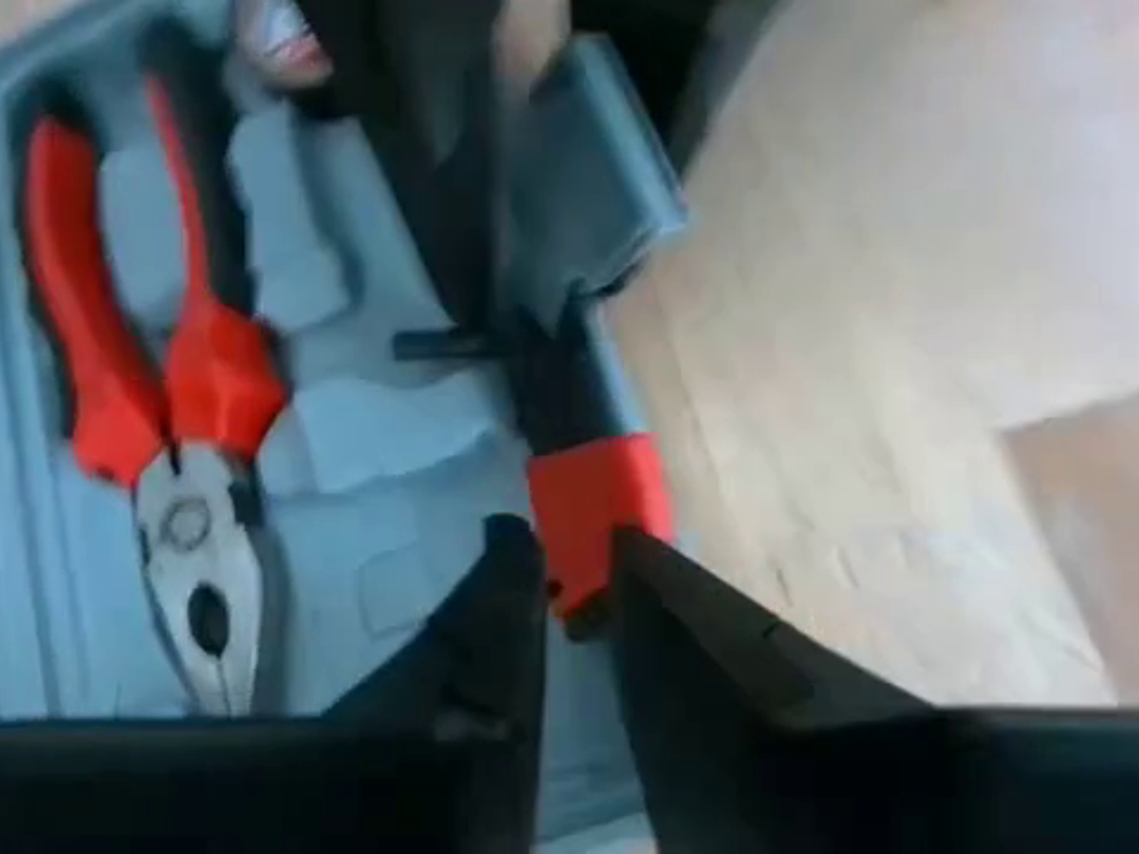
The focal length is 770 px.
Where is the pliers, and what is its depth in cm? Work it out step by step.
Location: (169, 435)
Opposite edges: (71, 393), (269, 355)
Apparent size = √((269 - 71)² + (393 - 355)²) = 202 px
Real size ≈ 4.3 cm
Depth = focal length × real size / apparent size = 770 × 4.3 / 202 = 16.4 cm
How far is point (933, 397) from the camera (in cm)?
13.9
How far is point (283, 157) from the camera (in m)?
0.161
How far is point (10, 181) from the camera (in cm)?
17.3
